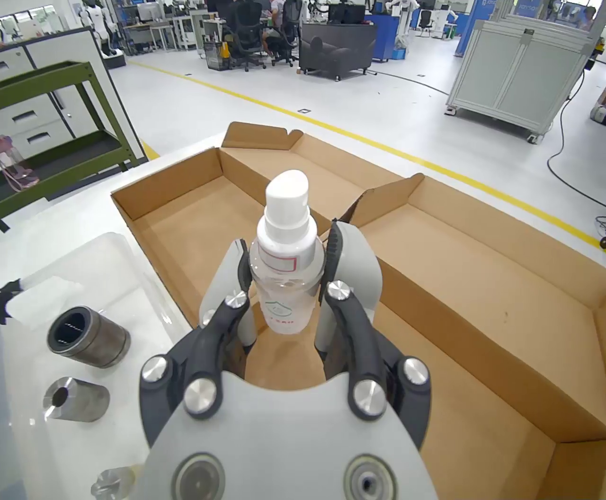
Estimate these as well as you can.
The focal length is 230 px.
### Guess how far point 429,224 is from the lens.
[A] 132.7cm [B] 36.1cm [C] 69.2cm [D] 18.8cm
B

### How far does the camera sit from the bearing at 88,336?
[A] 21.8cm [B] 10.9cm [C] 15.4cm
A

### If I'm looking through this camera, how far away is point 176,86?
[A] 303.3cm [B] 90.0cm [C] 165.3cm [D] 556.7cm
A

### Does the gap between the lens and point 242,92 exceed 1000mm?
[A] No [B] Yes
B

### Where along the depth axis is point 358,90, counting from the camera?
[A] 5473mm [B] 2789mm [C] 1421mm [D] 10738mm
B

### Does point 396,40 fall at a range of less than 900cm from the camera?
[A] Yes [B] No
A

